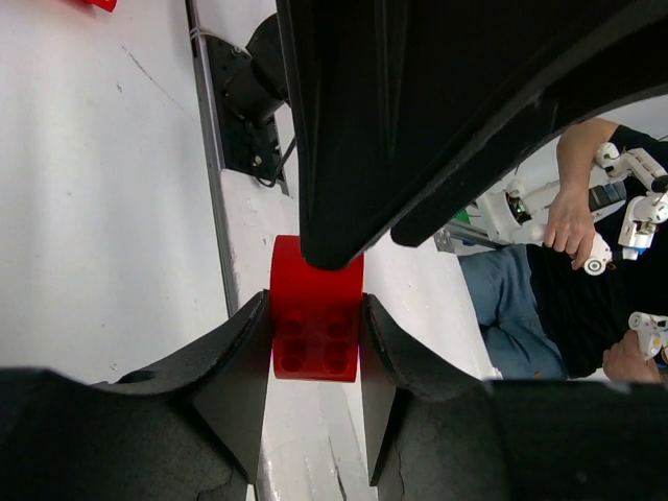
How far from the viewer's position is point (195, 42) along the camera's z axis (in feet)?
1.633

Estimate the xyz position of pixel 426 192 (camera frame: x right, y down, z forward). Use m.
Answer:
(0.021, -0.014, 0.092)

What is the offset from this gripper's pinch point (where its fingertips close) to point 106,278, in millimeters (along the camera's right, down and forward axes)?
(-175, 2, 176)

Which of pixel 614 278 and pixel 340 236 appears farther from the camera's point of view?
pixel 614 278

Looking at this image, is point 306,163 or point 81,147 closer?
point 306,163

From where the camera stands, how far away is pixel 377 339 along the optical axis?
100 millimetres

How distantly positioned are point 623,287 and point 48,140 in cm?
126.1

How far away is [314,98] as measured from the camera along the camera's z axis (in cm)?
9.7

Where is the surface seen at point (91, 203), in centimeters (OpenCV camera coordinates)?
(-20.0, -4.2, 33.6)

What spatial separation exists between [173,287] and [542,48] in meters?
0.353

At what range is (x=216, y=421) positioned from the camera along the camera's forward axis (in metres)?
0.075

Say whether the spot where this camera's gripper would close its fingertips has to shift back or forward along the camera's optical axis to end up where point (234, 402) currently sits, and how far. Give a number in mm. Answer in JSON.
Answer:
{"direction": "back", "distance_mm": 61}

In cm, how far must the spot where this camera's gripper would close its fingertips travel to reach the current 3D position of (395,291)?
51.1

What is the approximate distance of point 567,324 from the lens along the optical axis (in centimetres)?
110.5

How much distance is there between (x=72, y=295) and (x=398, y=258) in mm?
495

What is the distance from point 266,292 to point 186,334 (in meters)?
0.248

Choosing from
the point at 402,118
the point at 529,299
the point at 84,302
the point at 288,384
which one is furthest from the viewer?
the point at 529,299

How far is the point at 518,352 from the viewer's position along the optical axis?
1.002m

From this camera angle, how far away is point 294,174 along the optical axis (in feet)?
1.845

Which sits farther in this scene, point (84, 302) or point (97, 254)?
point (97, 254)

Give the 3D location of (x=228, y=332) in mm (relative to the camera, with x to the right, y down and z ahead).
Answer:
(-26, 20, 103)

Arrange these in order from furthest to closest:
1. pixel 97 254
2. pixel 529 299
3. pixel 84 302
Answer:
pixel 529 299, pixel 97 254, pixel 84 302

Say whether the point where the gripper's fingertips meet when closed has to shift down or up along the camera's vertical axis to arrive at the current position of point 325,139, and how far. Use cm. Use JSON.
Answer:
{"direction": "up", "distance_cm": 4.5}

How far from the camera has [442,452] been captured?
49mm

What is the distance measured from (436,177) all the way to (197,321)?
328mm

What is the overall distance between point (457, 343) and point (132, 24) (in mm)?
680

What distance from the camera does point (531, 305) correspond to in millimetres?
1143
